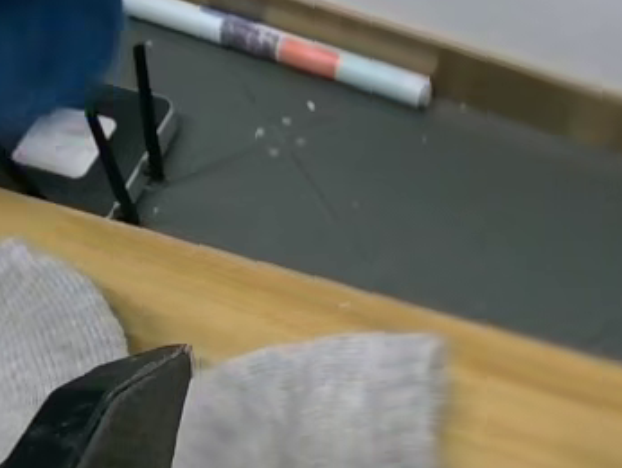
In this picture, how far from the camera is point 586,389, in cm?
Estimated at 16.0 cm.
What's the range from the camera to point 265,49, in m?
Estimated at 1.101 m.
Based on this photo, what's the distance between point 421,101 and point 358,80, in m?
Best guess: 0.101 m.
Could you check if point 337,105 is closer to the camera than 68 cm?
No.
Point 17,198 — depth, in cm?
20.7 cm, roughly.
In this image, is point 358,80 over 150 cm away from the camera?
No.
